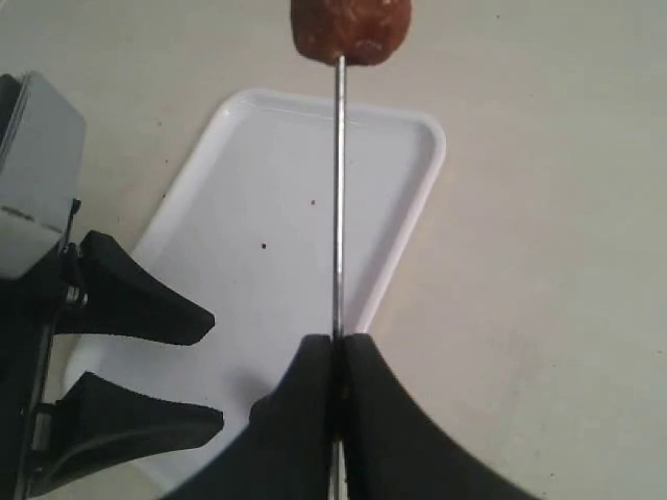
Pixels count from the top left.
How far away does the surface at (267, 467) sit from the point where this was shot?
6.8 centimeters
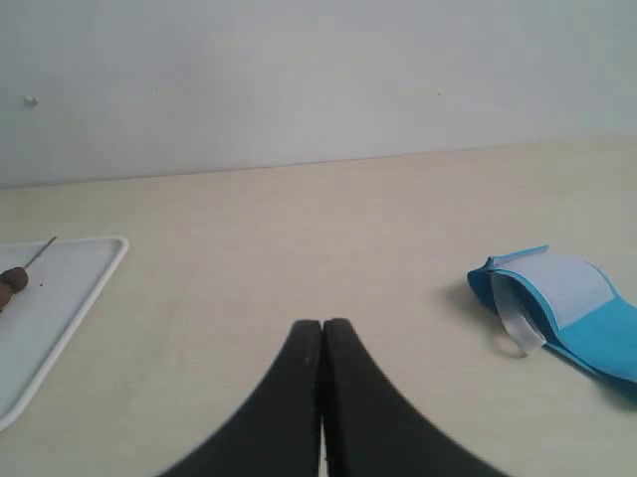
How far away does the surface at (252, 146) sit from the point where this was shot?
68.1 centimeters
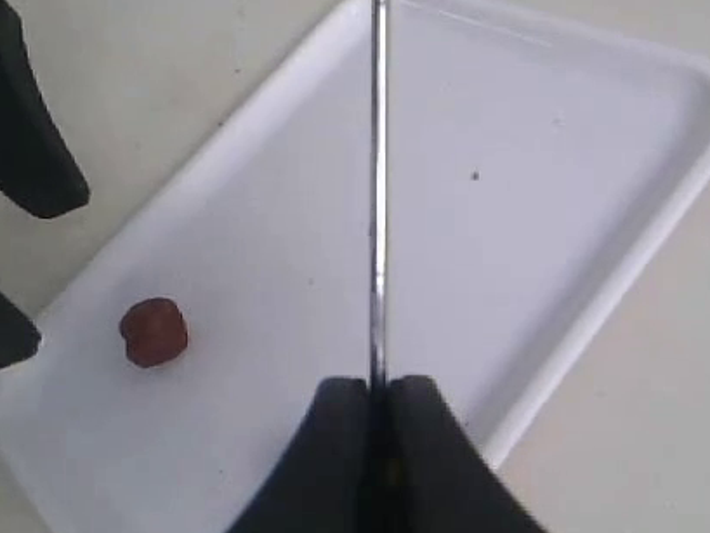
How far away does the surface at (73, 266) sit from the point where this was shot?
37.9 centimeters
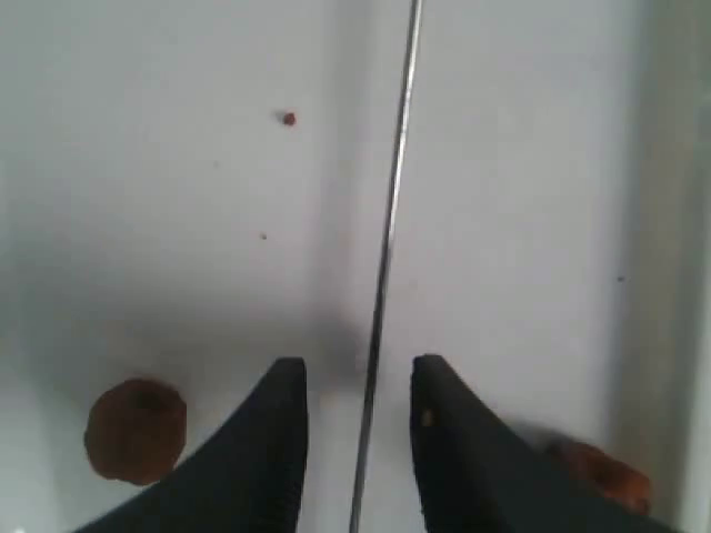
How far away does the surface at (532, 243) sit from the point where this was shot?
12.5 centimeters
